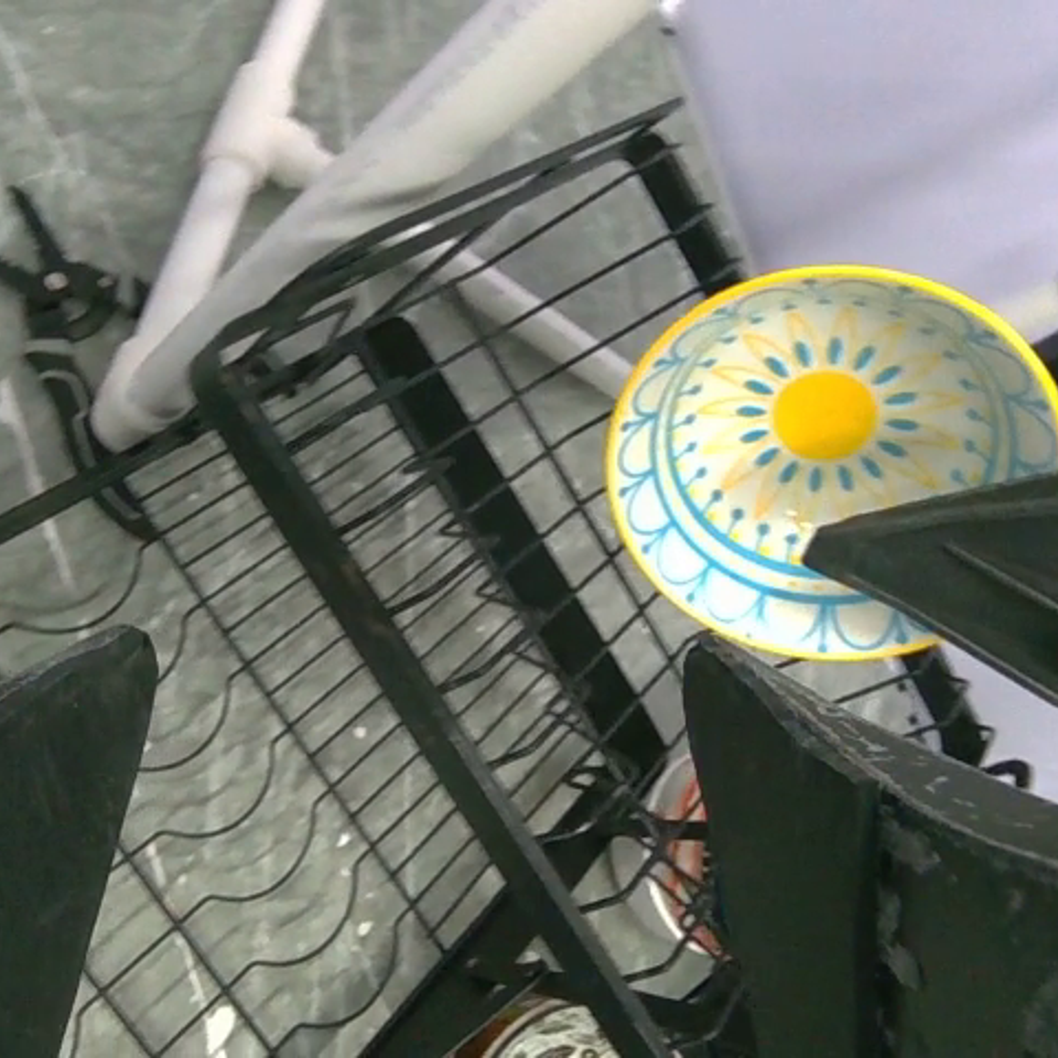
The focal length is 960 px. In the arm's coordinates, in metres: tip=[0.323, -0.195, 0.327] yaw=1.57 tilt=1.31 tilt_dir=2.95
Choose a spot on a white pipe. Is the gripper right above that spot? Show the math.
White pipe: at (523, 45)
Where the gripper would land: (6, 792)
Offset right in the picture ≈ 0.024 m
Offset up in the picture ≈ 0.140 m
Picture right, in the arm's axes = (cos(yaw), sin(yaw)) = (cos(1.57), sin(1.57)) = (0.001, 1.000)
Picture up, in the arm's axes = (-sin(yaw), cos(yaw)) = (-1.000, 0.001)
Move = offset right × picture right + offset up × picture up = 0.024 × (0.001, 1.000) + 0.140 × (-1.000, 0.001) = (-0.140, 0.024) m
New position = tip + move = (0.323, -0.195) + (-0.140, 0.024) = (0.183, -0.171) m
Distance to move = √((-0.140)² + 0.024²) = 0.142 m
Lined up (within 0.02 m)? 0.142 ≥ 0.02, so no
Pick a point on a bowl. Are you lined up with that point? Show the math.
Bowl: at (843, 395)
Where the gripper would land: (6, 792)
Offset right in the picture ≈ 0.150 m
Offset up in the picture ≈ 0.099 m
Picture right, in the arm's axes = (cos(yaw), sin(yaw)) = (cos(1.57), sin(1.57)) = (0.001, 1.000)
Picture up, in the arm's axes = (-sin(yaw), cos(yaw)) = (-1.000, 0.001)
Move = offset right × picture right + offset up × picture up = 0.150 × (0.001, 1.000) + 0.099 × (-1.000, 0.001) = (-0.099, 0.150) m
New position = tip + move = (0.323, -0.195) + (-0.099, 0.150) = (0.224, -0.045) m
Distance to move = √((-0.099)² + 0.150²) = 0.180 m
Lined up (within 0.02 m)? 0.180 ≥ 0.02, so no
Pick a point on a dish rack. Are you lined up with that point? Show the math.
Dish rack: at (492, 843)
Where the gripper would land: (6, 792)
Offset right in the picture ≈ 0.070 m
Offset up in the picture ≈ -0.025 m
Picture right, in the arm's axes = (cos(yaw), sin(yaw)) = (cos(1.57), sin(1.57)) = (0.001, 1.000)
Picture up, in the arm's axes = (-sin(yaw), cos(yaw)) = (-1.000, 0.001)
Move = offset right × picture right + offset up × picture up = 0.070 × (0.001, 1.000) + (-0.025) × (-1.000, 0.001) = (0.025, 0.070) m
New position = tip + move = (0.323, -0.195) + (0.025, 0.070) = (0.348, -0.125) m
Distance to move = √(0.025² + 0.070²) = 0.074 m
Lined up (within 0.02 m)? 0.074 ≥ 0.02, so no
